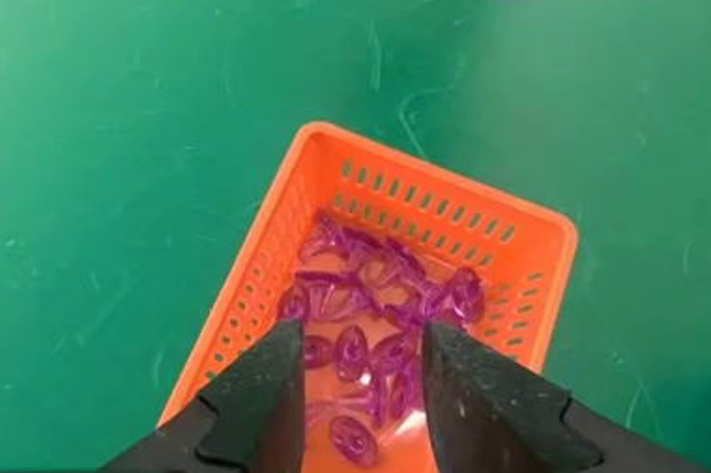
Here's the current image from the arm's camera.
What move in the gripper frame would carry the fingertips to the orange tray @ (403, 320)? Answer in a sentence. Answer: In the end effector's own frame, reaching the orange tray @ (403, 320) takes a move of 30mm to the right, 69mm down and 144mm forward.
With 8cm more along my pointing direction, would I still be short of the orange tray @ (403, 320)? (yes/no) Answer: yes
